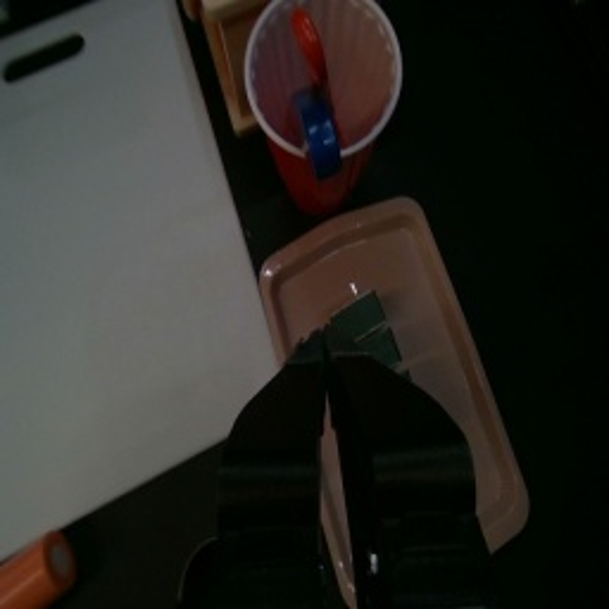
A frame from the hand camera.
Prompt: How far does the pink plate at (x=417, y=281) lie from the point of view of this shot?
A. 303 mm
B. 47 mm
C. 163 mm
D. 88 mm
Response: A

Prompt: Which is at less depth: the sushi at (x=374, y=334) or point (x=434, y=403)?
A. the sushi at (x=374, y=334)
B. point (x=434, y=403)
Response: B

Prompt: Depth reading at point (x=82, y=303)?
A. 172 mm
B. 300 mm
C. 525 mm
Response: B

Prompt: I want to know how far point (x=391, y=155) is from the camera.
A. 323 mm
B. 196 mm
Response: A

Prompt: Tell me the distance from the viewpoint to point (x=517, y=460).
A. 281 mm
B. 891 mm
C. 500 mm
Response: A

